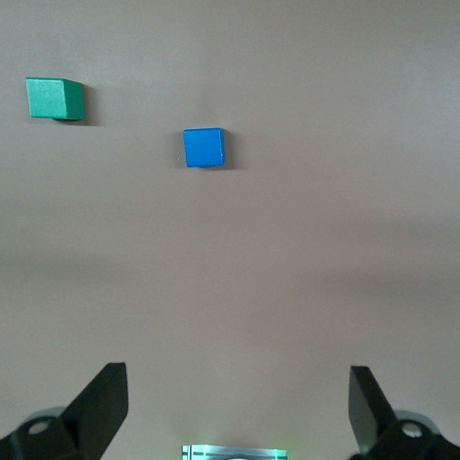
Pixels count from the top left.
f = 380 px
open gripper how much for the blue block at pixel [205, 152] (inches)?

2.1 in

If I'm looking through this camera, how far away is the blue block at pixel [205, 152] (inches)?

20.3 in

